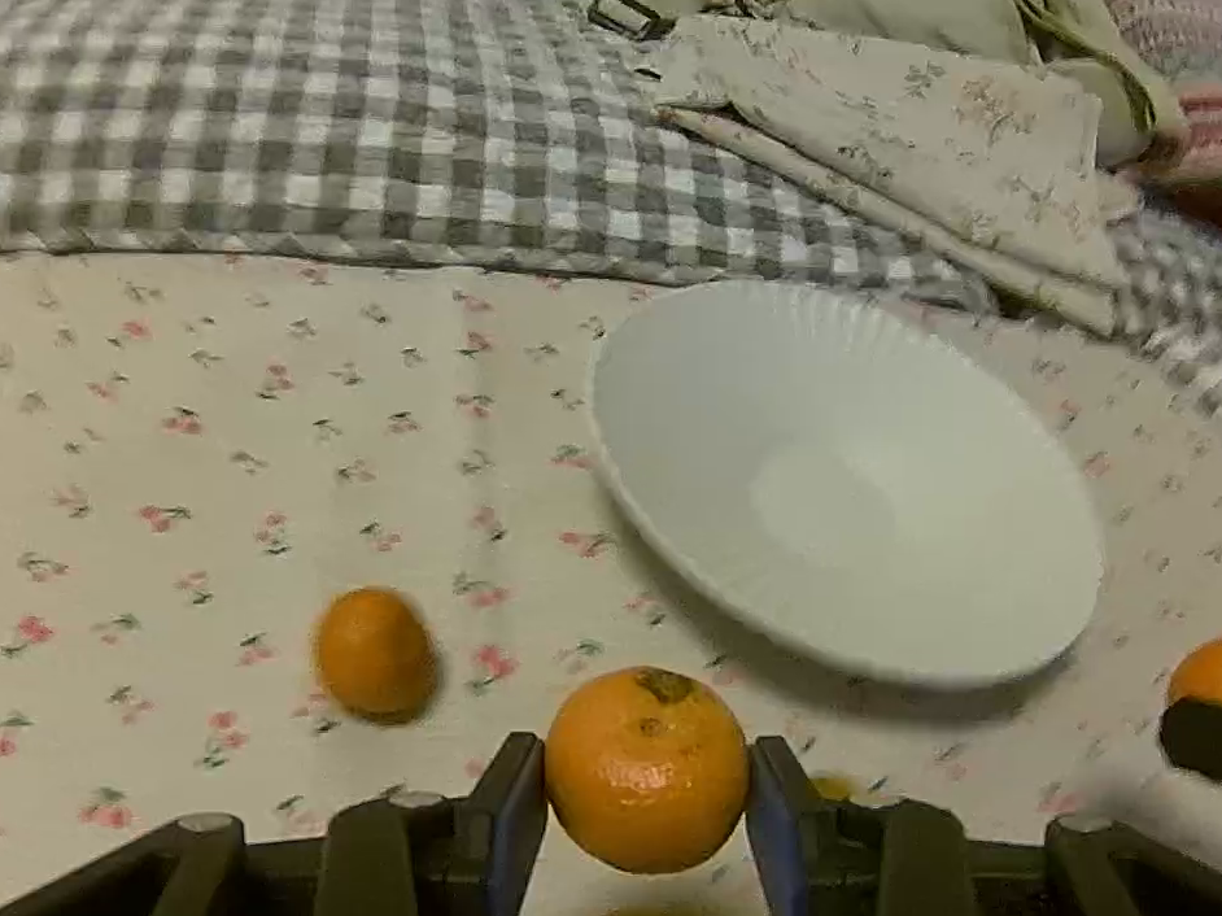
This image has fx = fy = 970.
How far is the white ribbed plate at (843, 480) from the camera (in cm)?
37.1
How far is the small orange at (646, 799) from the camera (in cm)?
15.5
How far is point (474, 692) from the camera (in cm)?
29.5
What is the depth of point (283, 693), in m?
0.276
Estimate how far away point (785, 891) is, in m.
0.110
